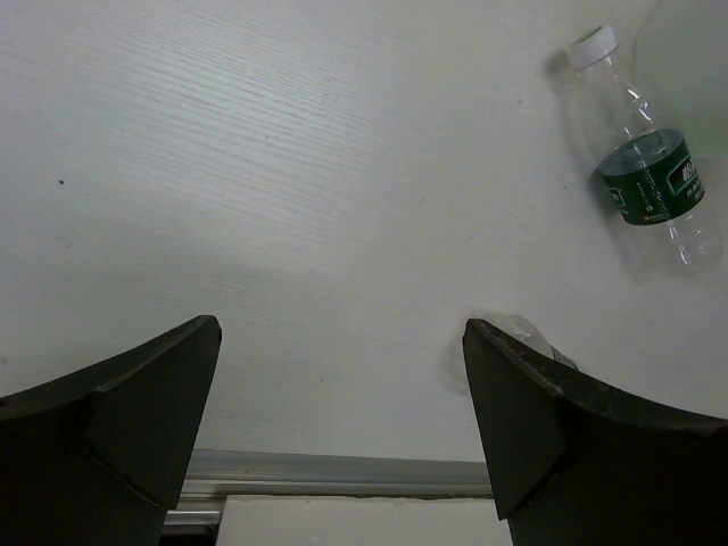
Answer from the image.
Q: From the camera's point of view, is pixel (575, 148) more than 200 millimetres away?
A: yes
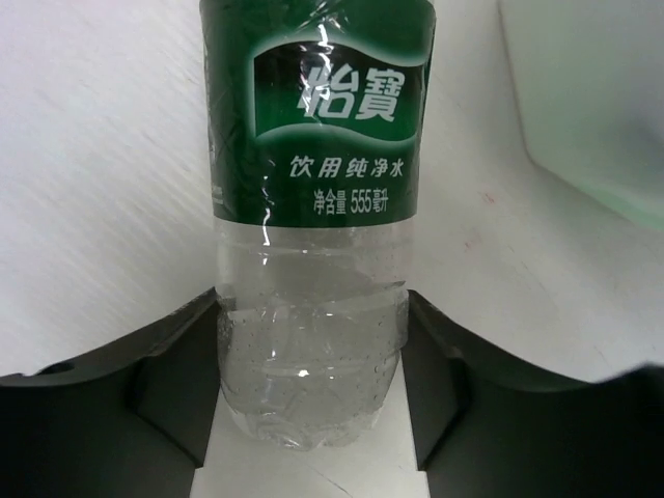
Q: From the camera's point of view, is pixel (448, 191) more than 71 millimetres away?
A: yes
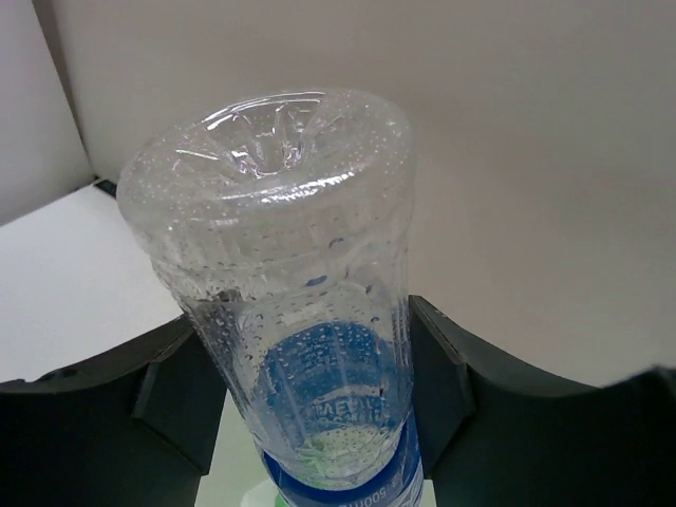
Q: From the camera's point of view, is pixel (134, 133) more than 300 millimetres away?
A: yes
